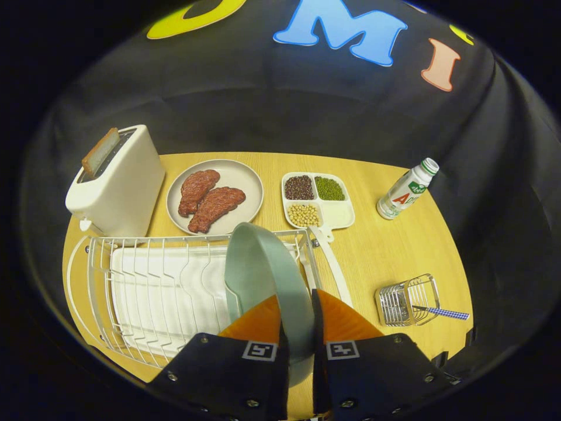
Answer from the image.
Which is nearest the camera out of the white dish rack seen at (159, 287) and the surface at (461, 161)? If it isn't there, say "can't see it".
Pretty sure it's the white dish rack seen at (159, 287).

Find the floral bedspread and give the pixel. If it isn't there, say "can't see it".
can't see it

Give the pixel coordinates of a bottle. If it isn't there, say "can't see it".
(408, 187)

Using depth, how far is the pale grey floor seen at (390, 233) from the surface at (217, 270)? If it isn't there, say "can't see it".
can't see it

